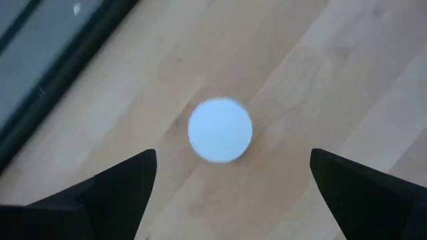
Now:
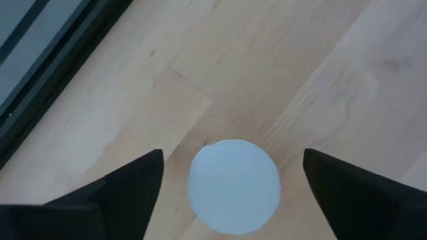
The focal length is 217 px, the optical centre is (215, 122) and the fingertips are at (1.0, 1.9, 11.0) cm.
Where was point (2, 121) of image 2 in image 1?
[36, 97]
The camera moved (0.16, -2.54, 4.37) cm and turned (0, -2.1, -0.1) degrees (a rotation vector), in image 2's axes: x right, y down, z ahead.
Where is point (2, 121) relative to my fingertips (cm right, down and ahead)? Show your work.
In image 1: (36, 97)
Lens distortion: small
Corrected for the turn = (36, 97) rotated by (0, 2.1, 0.1) degrees = (49, 97)
Shift in x = 49 - 2 = 47 px
Pixels from centre = 49 - 215 = -166 px
Depth = (focal length * move right - pixels from centre * move ahead) / shift = (217 * 0.16 - (-166) * 4.37) / 47 = (34.72 - (-725.42)) / 47 = 760.14 / 47 = 16.2 cm
Right of the camera ~ -16.1 cm
Down from the camera ~ 0.0 cm
From the fingertips = (right, down, depth) - fingertips = (-16.1, 0.0, 16.2) - (1.0, 1.9, 11.0) = (-17.1, -1.9, 5.2) cm
Would the fingertips close on that exact spot? no
